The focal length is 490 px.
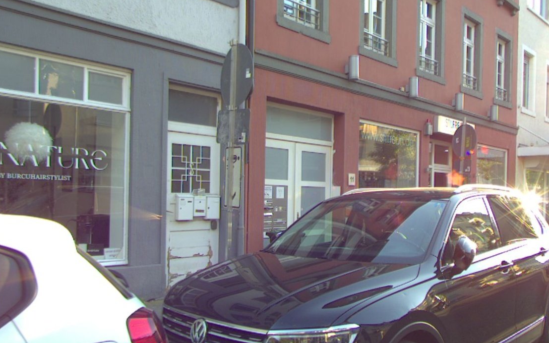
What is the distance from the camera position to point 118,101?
6.59 metres

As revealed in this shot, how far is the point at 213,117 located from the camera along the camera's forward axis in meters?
8.11

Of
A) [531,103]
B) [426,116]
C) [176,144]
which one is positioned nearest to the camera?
[176,144]

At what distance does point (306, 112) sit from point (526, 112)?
10807 mm

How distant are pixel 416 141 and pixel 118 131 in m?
7.63

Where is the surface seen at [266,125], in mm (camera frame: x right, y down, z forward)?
(-149, -737, 8252)

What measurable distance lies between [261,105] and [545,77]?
567 inches

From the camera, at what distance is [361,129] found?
1031cm

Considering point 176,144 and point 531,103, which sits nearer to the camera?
point 176,144

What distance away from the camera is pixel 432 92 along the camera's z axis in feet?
40.5

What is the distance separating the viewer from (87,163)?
623cm

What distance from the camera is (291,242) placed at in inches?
169

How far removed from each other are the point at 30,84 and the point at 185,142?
2.29 metres

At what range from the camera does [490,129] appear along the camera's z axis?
14761 millimetres

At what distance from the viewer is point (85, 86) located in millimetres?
6218

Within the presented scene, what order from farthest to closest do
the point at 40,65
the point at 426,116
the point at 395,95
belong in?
the point at 426,116
the point at 395,95
the point at 40,65

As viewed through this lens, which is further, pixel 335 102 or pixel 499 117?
pixel 499 117

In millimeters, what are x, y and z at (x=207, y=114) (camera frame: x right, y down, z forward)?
(-1143, -919, 8321)

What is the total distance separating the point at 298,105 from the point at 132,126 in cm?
362

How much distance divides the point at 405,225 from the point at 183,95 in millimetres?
3733

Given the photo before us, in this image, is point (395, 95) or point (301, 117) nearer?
point (301, 117)

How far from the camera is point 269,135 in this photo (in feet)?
28.8

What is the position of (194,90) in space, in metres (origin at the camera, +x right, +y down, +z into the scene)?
(-1.21, -1.17, 7.49)
